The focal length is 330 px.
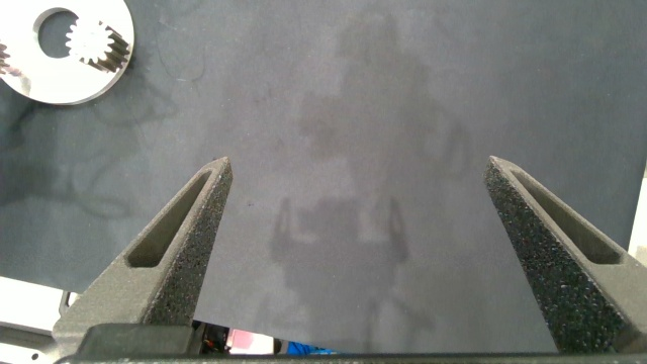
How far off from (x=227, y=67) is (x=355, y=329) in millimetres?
289

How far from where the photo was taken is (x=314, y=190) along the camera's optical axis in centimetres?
32.5

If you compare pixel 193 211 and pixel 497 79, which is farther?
pixel 497 79

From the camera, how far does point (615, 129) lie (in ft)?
1.08

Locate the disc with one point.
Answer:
[61,86]

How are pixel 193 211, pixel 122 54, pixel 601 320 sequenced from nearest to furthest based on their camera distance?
pixel 601 320 < pixel 193 211 < pixel 122 54

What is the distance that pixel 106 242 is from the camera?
12.68 inches

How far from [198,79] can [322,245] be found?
0.21 metres

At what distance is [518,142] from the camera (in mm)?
328

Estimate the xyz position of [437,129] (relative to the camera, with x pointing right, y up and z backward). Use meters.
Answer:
(0.109, 0.053, -0.328)

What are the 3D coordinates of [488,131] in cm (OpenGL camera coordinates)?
(16.1, 5.1, -32.8)

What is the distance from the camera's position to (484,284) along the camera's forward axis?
0.32 m

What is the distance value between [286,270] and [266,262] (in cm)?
2.1

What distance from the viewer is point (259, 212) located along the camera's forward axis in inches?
12.76

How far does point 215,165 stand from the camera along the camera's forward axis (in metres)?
0.12

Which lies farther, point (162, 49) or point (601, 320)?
point (162, 49)

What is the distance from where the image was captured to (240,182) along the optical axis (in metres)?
0.33

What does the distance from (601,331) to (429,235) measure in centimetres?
25.9
